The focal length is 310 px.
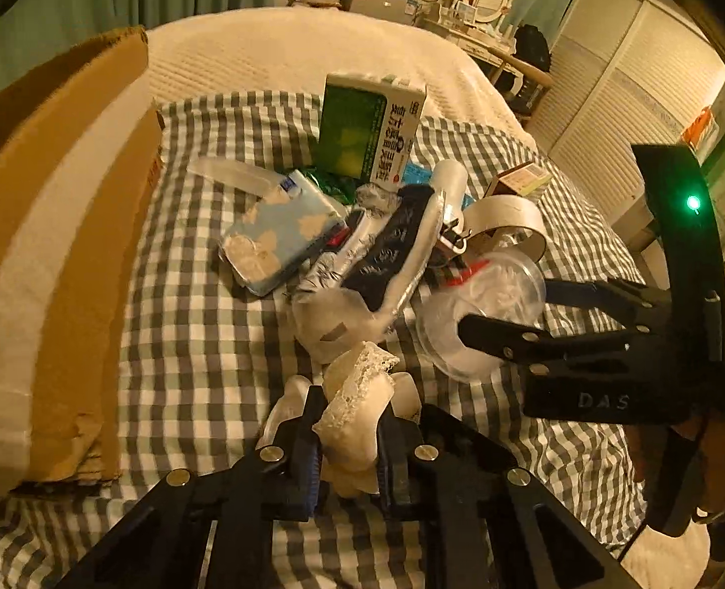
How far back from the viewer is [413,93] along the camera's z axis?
18.8cm

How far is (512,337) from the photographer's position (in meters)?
0.124

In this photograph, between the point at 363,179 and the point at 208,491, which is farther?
the point at 363,179

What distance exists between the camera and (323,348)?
144 mm

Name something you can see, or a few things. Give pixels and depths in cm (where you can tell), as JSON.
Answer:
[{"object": "checked cloth", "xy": [183, 335], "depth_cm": 16.2}, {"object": "open cardboard box", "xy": [58, 276]}, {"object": "blue tissue pack", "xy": [282, 236], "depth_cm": 17.9}, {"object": "jar", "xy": [487, 295], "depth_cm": 16.4}, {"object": "white lace-trimmed cloth", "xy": [357, 390]}]

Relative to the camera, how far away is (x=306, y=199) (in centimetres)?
18.2

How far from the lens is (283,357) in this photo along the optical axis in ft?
0.577

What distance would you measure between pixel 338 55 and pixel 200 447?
0.482 metres

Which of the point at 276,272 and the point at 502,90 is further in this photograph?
the point at 502,90

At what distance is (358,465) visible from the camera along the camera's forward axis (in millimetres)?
91

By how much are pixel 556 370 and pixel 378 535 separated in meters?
0.125

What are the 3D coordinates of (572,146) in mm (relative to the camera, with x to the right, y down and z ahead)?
(1601, -1155, 1736)

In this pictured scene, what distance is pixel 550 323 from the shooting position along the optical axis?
0.244m

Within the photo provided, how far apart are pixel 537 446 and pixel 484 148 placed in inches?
13.28

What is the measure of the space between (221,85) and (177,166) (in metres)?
0.140

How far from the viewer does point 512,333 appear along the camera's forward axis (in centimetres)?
12.5

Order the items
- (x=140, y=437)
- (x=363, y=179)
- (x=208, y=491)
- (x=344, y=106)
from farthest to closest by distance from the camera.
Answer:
(x=363, y=179), (x=344, y=106), (x=140, y=437), (x=208, y=491)

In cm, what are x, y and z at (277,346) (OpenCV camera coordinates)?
(-5.1, 3.1, 17.8)
